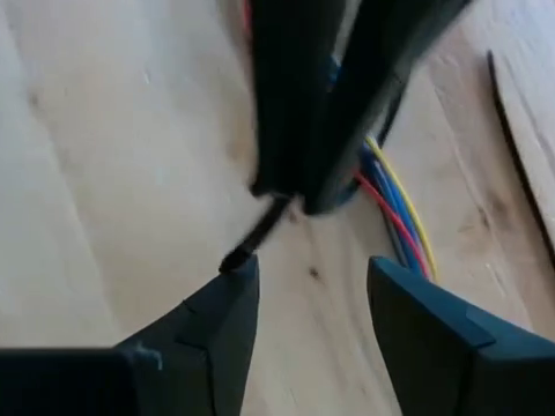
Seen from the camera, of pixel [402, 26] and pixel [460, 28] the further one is pixel [460, 28].
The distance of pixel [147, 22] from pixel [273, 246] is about 11.8 cm.
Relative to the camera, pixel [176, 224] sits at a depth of 16.4 cm.
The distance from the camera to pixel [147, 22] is 17.2 cm.
